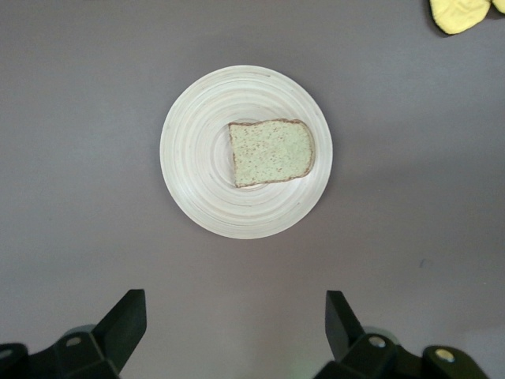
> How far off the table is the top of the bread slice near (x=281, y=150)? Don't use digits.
four centimetres
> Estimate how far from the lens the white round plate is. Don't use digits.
fifty-six centimetres
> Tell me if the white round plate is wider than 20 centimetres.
yes
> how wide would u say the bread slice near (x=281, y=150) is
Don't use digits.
fourteen centimetres
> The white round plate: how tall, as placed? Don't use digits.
four centimetres
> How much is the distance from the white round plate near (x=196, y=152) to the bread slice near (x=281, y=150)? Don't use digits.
sixteen centimetres
